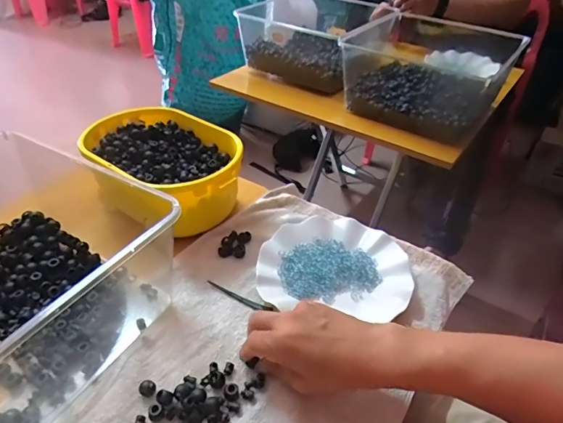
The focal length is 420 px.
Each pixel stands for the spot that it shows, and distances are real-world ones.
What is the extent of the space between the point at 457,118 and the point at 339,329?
0.569 m

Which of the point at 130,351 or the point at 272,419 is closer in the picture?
the point at 272,419

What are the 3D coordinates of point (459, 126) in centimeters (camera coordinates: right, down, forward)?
(33.4, -16.0, 78.5)

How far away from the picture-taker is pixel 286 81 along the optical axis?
3.342ft

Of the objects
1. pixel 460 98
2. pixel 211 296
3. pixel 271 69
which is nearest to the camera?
pixel 211 296

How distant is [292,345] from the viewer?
359mm

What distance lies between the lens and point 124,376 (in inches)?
16.34

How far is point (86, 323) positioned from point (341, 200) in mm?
1201

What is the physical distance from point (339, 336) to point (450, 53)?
1.012 m

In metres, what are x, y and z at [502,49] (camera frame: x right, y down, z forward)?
(0.603, -0.441, 1.143)

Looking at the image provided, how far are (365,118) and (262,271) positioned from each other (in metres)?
0.519

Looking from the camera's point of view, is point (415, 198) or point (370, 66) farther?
point (415, 198)

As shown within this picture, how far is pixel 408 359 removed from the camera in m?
0.369

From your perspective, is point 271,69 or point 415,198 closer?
point 271,69

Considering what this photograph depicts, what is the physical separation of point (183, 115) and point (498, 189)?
1.390 m

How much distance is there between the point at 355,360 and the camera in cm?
36.4

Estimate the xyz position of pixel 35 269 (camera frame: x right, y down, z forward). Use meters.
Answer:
(-0.292, 0.068, 0.497)

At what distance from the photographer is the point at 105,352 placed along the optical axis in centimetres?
43.1

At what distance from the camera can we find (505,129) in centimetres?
150.1

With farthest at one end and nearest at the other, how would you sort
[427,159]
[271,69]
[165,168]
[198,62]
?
[198,62] > [271,69] > [427,159] > [165,168]

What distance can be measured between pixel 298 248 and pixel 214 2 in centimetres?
105.9

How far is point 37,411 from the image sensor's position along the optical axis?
386 mm

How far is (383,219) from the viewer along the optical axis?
5.160 feet
